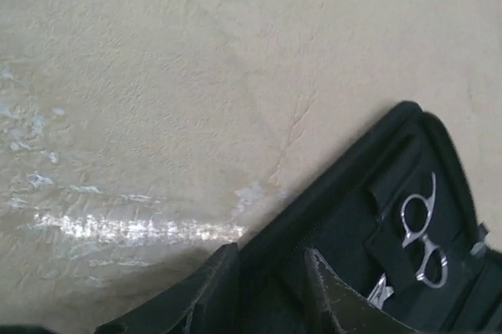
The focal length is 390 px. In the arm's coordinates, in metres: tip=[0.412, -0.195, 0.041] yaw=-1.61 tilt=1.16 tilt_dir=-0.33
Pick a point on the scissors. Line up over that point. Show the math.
Scissors: at (381, 292)
Spot straight below the gripper: (251, 263)
Offset right in the image ~ 0.075 m
Offset up in the image ~ -0.012 m
Image right, in the arm's axes = (cos(yaw), sin(yaw)) = (cos(-1.61), sin(-1.61)) = (-0.039, -0.999)
Image up, in the arm's axes = (-sin(yaw), cos(yaw)) = (0.999, -0.039)
Move = offset right * image right + offset up * image up = 0.075 * (-0.039, -0.999) + (-0.012) * (0.999, -0.039) = (-0.015, -0.074) m
Goal = tip + move = (0.412, -0.195) + (-0.015, -0.074) = (0.397, -0.269) m
Distance to move = sqrt((-0.015)**2 + (-0.074)**2) = 0.076 m
Lined up before the move (within 0.02 m)? 0.076 >= 0.02, so no
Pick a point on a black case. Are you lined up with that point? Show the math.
Black case: at (346, 216)
Spot straight below the gripper: (251, 263)
Offset right in the image ~ 0.051 m
Offset up in the image ~ 0.025 m
Image right, in the arm's axes = (cos(yaw), sin(yaw)) = (cos(-1.61), sin(-1.61)) = (-0.039, -0.999)
Image up, in the arm's axes = (-sin(yaw), cos(yaw)) = (0.999, -0.039)
Move = offset right * image right + offset up * image up = 0.051 * (-0.039, -0.999) + 0.025 * (0.999, -0.039) = (0.023, -0.052) m
Goal = tip + move = (0.412, -0.195) + (0.023, -0.052) = (0.435, -0.247) m
Distance to move = sqrt(0.023**2 + (-0.052)**2) = 0.057 m
Lined up (within 0.02 m)? 0.057 >= 0.02, so no
